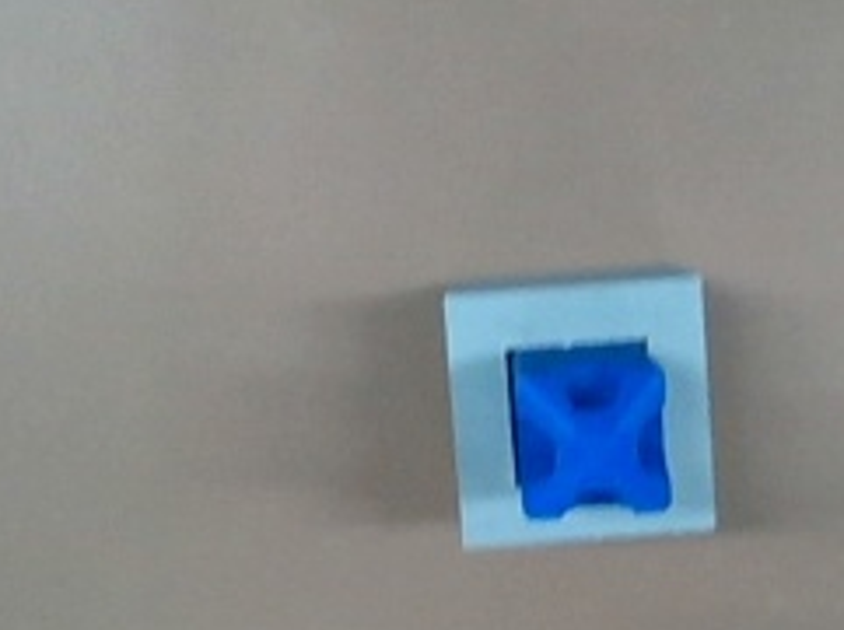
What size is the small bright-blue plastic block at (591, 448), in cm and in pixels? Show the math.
Real size ≈ 4.9 cm
Endpoints: (585, 348), (595, 505)
Apparent size = sqrt((595 - 585)^2 + (505 - 348)^2) = 157 px
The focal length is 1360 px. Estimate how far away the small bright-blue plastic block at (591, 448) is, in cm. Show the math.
Depth = focal length * real size / apparent size = 1360 * 4.9 / 157 = 42.4 cm
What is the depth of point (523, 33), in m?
0.539
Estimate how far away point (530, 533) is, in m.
0.475
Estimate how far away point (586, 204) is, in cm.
54.5
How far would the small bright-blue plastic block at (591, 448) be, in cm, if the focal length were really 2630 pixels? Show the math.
Depth = focal length * real size / apparent size = 2630 * 4.9 / 157 = 82.1 cm
